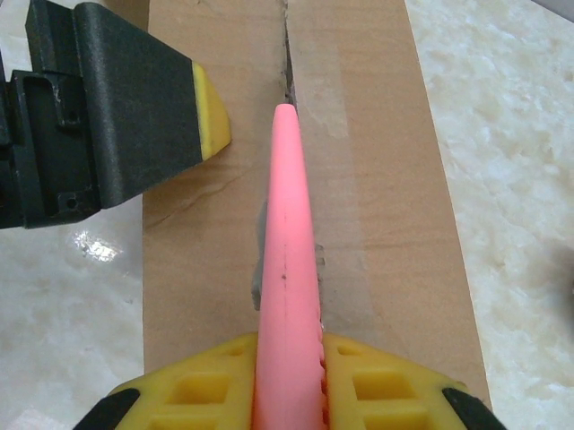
The pink cutter at (285, 224) lies at a distance from the express box at (377, 161) of about 88 mm.
Given the express box at (377, 161) and the pink cutter at (285, 224), the farther one from the lens is the express box.
From the lens, pixel (94, 105) is about 105 mm away.
The range offset of pixel (558, 103) beyond pixel (265, 117) is 242 mm.
In camera coordinates, pixel (291, 30) has a depth of 174 mm.
Measured from the camera, the farther of pixel (133, 107) and pixel (96, 345) is pixel (96, 345).
Relative to the camera, pixel (205, 346) sits at a depth of 132 mm.
The straight-line distance between pixel (94, 105) and pixel (133, 107) is 11 mm.
